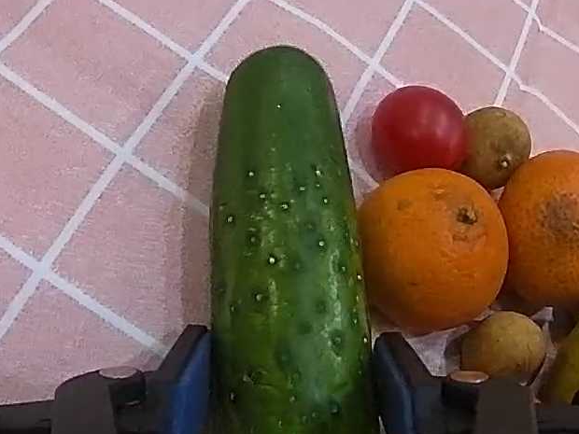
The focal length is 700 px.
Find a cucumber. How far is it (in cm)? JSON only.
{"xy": [294, 406], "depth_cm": 13.7}
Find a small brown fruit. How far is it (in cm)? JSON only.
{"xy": [507, 343], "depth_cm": 19.0}
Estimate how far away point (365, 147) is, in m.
0.225
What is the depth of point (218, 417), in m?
0.145
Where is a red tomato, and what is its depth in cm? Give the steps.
Position in the image: (418, 128)
Edge pixels: (372, 133), (465, 123)
Apparent span = sqrt((465 - 372)^2 + (133 - 123)^2) = 94 px
True span: about 2.9 cm
Depth = focal length * true span / apparent span = 700 * 2.9 / 94 = 21.6 cm
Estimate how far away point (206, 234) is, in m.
0.193
